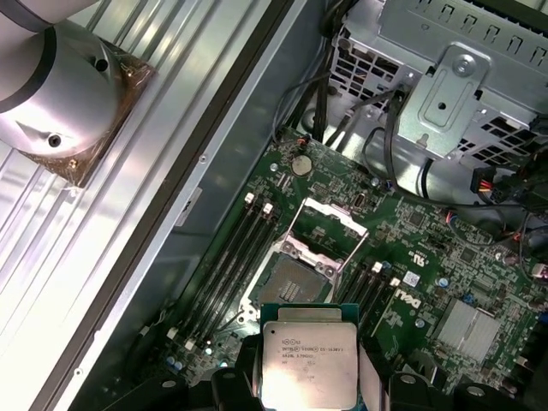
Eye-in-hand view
Question: Depth to the spot at pixel [30, 218], please.
Answer: It's 37.3 centimetres away.

Question: Check whether the cpu cover at [330, 234] lies at a greater depth than the spot at pixel [453, 78]. Yes or no?
Answer: yes

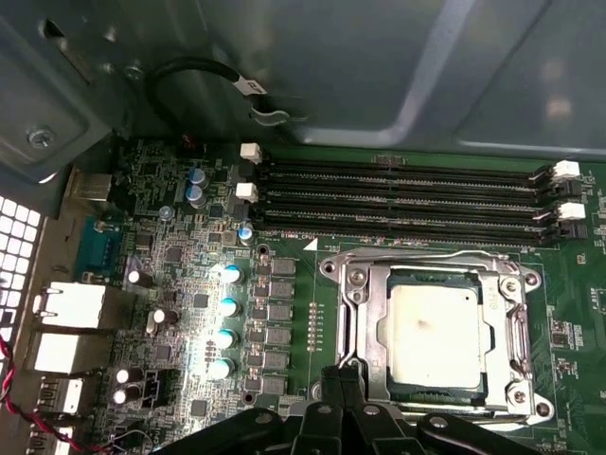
Question: Depth to the cpu cover at [445, 272], please.
Answer: It's 17.2 centimetres away.

Question: Check whether the spot at pixel [97, 399] lies at a greater depth than the spot at pixel [290, 147]. Yes or no?
Answer: no

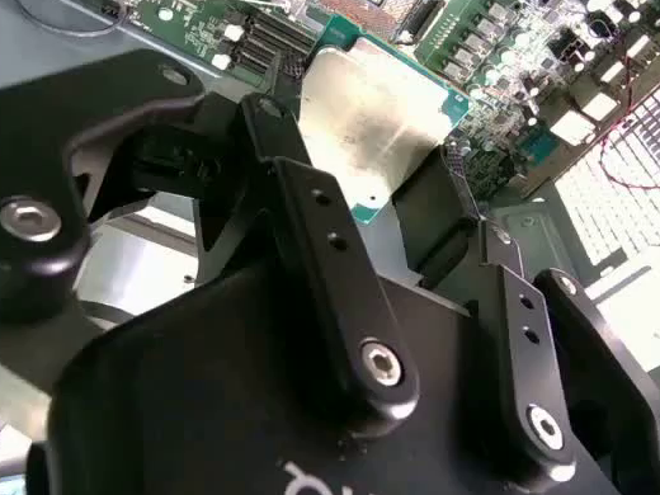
Question: Depth to the spot at pixel [528, 466], please.
Answer: It's 7.4 centimetres away.

Question: Check whether the spot at pixel [617, 480] lies at a greater depth than the cpu at [383, 111]. Yes or no?
Answer: no

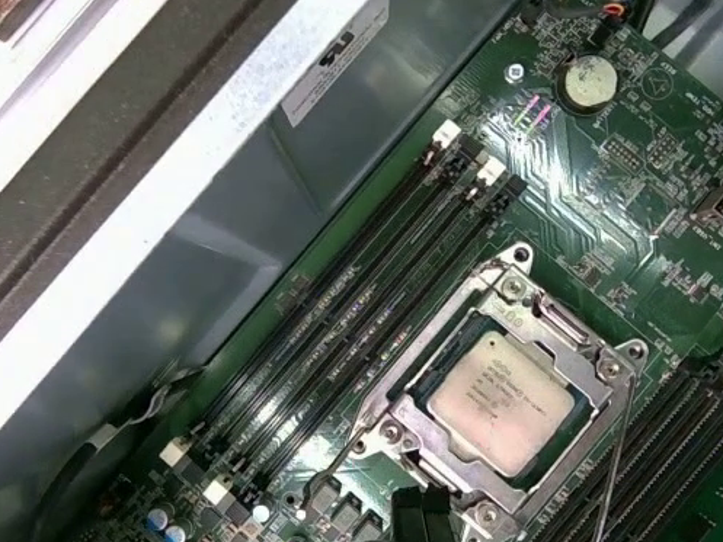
Question: Depth to the spot at pixel [713, 50], please.
Answer: It's 23.6 centimetres away.

